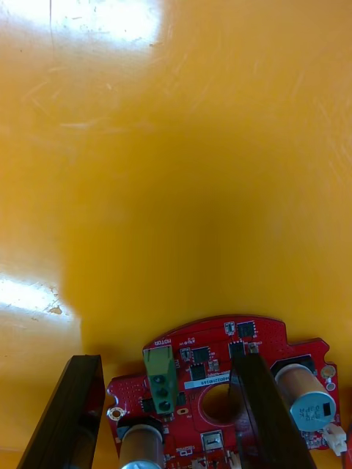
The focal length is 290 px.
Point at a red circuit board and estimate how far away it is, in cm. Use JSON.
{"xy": [182, 434], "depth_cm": 11.4}
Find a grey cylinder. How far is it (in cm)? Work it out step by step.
Location: (139, 447)
Edge pixels: (121, 446), (162, 446)
Apparent size = 162 − 121 = 41 px
Physical size ≈ 1.5 cm
Depth = focal length × physical size ÷ apparent size = 290 × 1.5 ÷ 41 = 10.6 cm
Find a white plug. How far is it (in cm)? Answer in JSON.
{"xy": [336, 438], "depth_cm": 11.0}
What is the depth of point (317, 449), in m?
0.122
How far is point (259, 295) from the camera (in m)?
0.105
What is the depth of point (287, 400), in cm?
9.9
